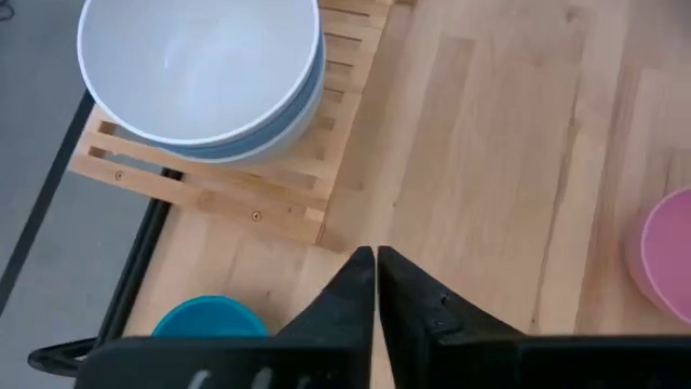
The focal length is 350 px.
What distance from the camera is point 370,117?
481mm

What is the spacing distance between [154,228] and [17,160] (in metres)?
1.630

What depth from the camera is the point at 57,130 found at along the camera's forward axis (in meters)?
1.549

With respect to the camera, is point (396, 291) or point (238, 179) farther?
point (238, 179)

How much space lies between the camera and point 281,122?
0.223m

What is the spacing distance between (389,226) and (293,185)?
18.5 cm

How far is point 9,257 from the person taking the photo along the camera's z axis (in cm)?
145.2

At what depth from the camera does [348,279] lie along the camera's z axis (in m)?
0.077

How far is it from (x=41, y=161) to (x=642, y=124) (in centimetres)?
204.5

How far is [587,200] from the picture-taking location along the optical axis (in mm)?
427

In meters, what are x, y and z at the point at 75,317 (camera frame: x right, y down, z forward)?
(-1.078, 0.470, 1.363)

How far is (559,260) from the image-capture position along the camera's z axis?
41.7cm

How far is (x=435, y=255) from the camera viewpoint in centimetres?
43.4

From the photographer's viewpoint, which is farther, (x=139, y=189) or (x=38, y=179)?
(x=38, y=179)

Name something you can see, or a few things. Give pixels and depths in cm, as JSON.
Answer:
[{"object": "teal bowl", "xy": [208, 318], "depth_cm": 41.1}]

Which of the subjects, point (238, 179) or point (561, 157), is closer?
point (238, 179)

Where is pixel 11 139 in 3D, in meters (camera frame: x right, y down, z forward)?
(-1.527, -0.262, 1.569)

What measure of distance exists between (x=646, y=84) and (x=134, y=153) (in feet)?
1.990
